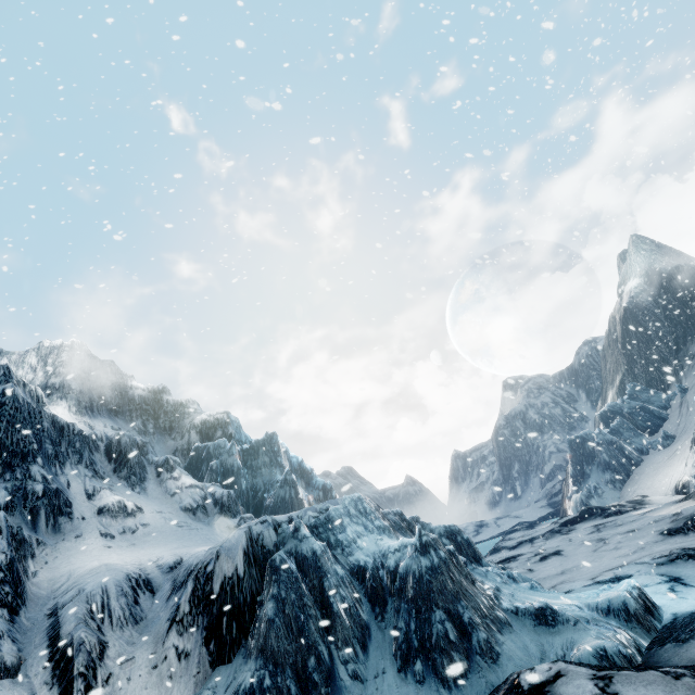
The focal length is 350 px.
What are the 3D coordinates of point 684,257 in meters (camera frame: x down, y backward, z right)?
(-13.42, -52.06, 50.52)

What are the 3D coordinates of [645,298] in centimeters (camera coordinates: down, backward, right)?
(-728, -5119, 4391)

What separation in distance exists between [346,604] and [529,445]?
83.3 metres

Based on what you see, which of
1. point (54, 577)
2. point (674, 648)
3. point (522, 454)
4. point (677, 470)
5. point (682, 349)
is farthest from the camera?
point (522, 454)

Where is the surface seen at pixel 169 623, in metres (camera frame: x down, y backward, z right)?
(6.97, -8.77, -4.48)

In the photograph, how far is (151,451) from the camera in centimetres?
2702

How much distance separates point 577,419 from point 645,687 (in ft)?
284

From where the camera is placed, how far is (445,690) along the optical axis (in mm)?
6863

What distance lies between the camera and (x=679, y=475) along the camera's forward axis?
91.0ft

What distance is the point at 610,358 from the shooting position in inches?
2077

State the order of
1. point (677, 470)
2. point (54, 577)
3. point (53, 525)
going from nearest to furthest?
point (54, 577) → point (53, 525) → point (677, 470)

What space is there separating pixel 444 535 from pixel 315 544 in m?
5.57

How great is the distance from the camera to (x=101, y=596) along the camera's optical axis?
31.0 ft

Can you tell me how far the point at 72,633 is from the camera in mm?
8016

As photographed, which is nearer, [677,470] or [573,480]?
[677,470]

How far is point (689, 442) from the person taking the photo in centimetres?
3009

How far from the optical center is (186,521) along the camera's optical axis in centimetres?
1920

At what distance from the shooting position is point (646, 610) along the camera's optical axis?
8156 millimetres

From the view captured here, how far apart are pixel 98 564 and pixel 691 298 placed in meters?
64.1

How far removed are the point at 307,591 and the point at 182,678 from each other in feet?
10.4

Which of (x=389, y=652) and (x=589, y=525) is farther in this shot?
(x=589, y=525)

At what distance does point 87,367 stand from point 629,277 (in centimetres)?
7724

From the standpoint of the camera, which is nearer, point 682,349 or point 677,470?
point 677,470
